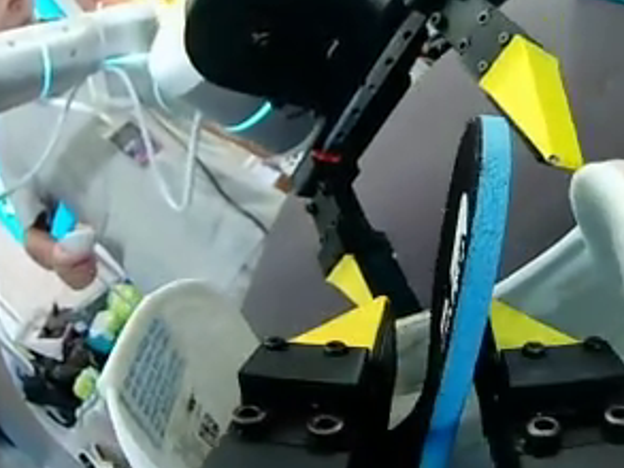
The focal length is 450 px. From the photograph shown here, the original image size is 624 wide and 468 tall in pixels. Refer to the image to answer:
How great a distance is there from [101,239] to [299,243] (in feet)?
1.539

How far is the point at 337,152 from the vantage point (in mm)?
215

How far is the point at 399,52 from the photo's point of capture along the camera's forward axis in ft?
0.583

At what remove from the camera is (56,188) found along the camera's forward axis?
810 millimetres

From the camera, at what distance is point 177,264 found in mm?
864

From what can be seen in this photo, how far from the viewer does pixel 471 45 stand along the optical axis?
0.131 m

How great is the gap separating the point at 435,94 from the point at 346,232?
0.491m

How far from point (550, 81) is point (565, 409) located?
0.321ft

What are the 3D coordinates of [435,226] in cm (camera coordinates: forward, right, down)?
(37.7, 10.6, -0.5)

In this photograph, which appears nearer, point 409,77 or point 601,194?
point 601,194

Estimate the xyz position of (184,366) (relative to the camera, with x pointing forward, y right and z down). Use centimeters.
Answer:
(12.2, -3.8, 3.9)

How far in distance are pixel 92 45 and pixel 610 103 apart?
64.2 cm

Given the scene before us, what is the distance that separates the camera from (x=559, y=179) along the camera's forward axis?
27.1 centimetres

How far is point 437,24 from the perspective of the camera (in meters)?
0.145

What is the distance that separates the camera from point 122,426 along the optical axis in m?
0.096

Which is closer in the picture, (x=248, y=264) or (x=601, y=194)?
(x=601, y=194)
